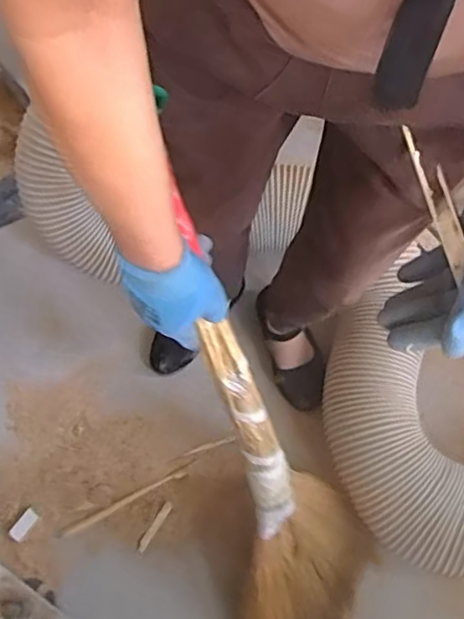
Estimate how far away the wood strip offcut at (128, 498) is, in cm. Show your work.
Edges: (60, 535), (192, 464)
True span ~ 27.1 cm
Span in pixels = sqrt((192 - 60)**2 + (535 - 464)**2) = 150 px
Focal length ~ 620 px
Depth = focal length * true span / span in pixels = 620 * 27.1 / 150 = 112.0 cm
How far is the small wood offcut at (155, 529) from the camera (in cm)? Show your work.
Edges: (171, 501), (138, 552)
True span ~ 10.9 cm
Span in pixels = sqrt((171 - 138)**2 + (552 - 501)**2) = 61 px
Depth = focal length * true span / span in pixels = 620 * 10.9 / 61 = 110.8 cm
